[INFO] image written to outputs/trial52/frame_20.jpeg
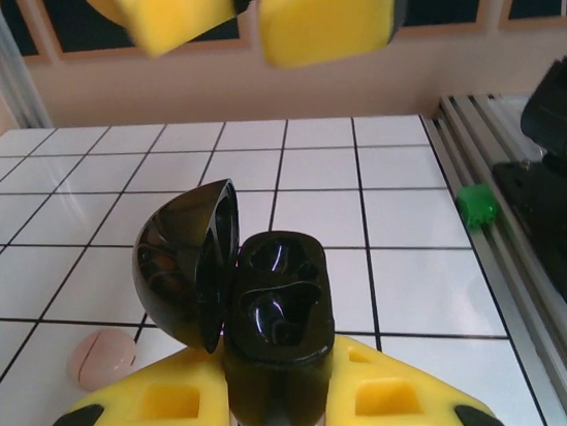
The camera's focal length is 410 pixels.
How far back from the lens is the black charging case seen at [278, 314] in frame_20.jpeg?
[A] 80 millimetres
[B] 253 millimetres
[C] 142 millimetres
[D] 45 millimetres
A
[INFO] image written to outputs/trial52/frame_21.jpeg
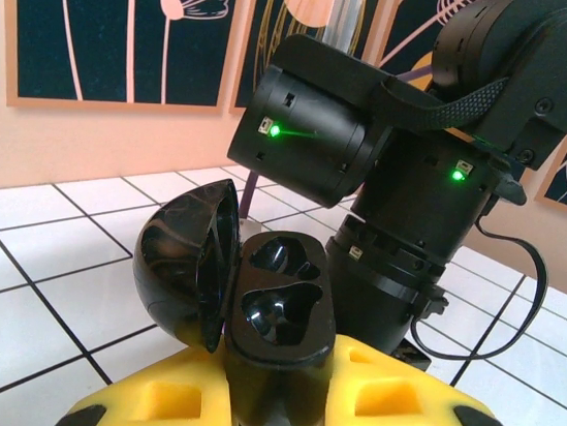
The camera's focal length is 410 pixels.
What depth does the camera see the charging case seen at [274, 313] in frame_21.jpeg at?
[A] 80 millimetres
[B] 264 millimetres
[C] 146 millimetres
A
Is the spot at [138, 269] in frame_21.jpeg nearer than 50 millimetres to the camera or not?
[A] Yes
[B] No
B
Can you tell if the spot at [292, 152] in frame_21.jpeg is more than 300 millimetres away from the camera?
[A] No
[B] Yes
A
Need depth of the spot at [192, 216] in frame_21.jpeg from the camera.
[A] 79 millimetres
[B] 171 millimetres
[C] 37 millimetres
A
